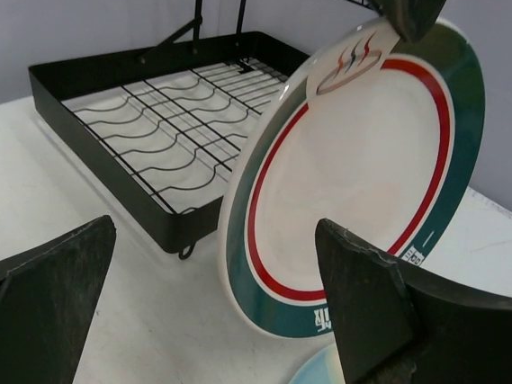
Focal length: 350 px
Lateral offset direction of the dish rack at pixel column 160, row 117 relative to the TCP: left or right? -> left
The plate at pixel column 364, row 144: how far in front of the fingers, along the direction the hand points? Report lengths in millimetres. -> 78
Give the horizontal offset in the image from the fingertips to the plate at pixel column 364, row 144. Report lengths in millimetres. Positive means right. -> 91
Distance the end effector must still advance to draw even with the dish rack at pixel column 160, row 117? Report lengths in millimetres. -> 280
